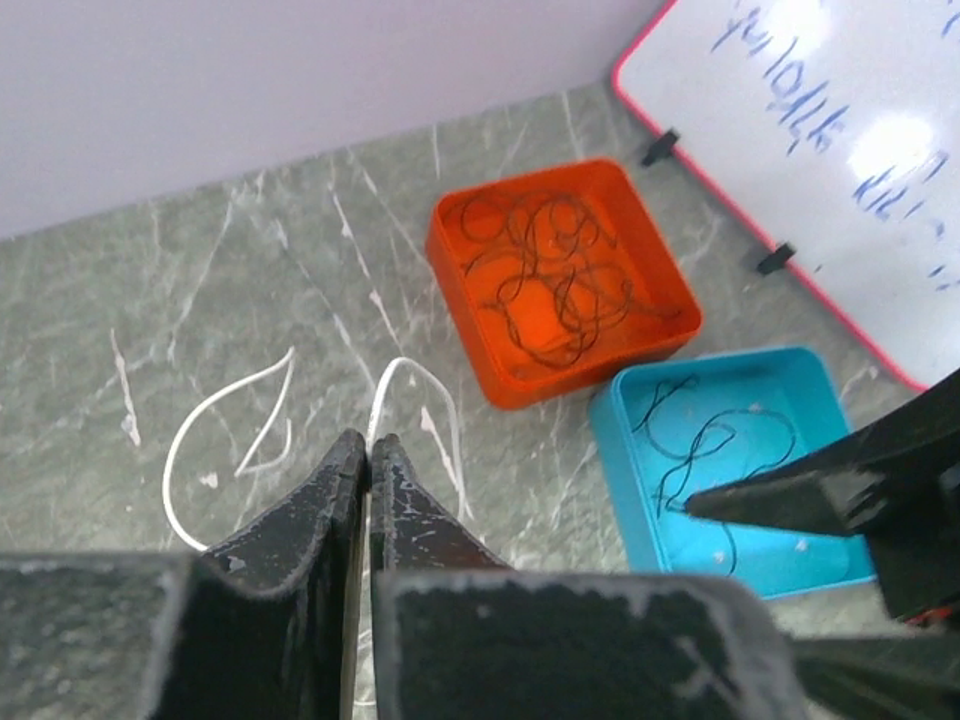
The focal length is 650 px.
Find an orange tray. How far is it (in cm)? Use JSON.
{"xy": [566, 291], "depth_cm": 58.8}
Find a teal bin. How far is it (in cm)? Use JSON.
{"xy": [702, 420], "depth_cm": 55.4}
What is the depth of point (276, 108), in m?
0.562
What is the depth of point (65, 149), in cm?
51.6
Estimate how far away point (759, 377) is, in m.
0.572
